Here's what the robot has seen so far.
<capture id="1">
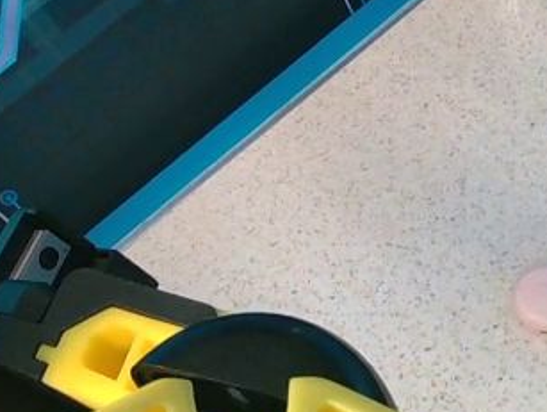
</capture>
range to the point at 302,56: 31.8 inches
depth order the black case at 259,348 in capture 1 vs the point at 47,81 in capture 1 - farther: the point at 47,81 in capture 1
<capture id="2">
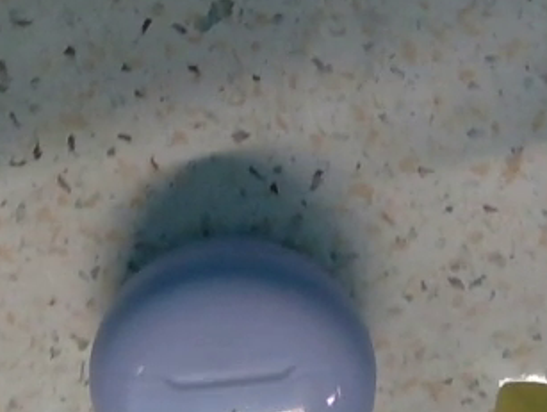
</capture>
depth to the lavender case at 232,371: 4.5 inches
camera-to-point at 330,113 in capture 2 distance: 4.8 inches
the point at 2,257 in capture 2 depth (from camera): 5.0 inches
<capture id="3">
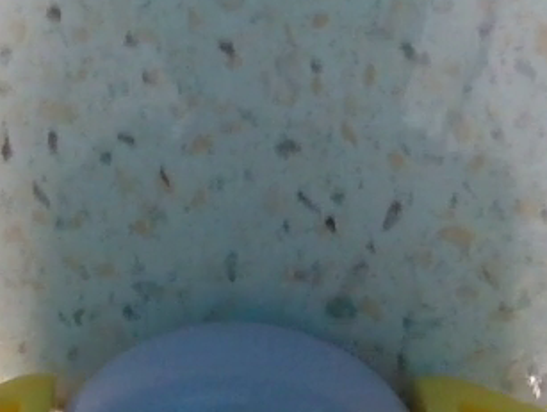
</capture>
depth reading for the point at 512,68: 3.3 inches
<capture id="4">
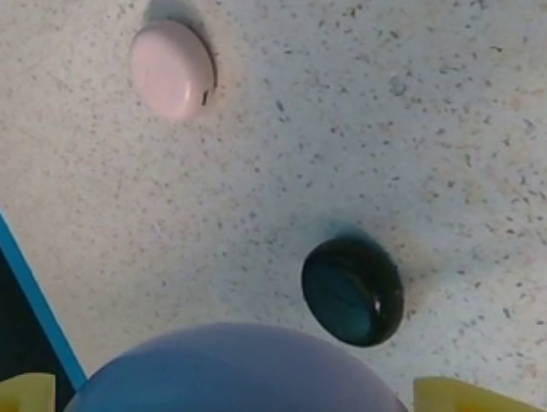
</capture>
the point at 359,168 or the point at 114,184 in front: the point at 359,168
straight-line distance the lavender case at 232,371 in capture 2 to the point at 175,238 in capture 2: 1.1 inches
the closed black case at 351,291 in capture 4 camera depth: 11.7 inches
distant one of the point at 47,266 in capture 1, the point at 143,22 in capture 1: the point at 143,22 in capture 1
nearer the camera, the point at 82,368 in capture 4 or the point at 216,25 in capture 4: the point at 216,25 in capture 4
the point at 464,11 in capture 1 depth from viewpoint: 28.3 inches
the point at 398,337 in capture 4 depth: 12.5 inches
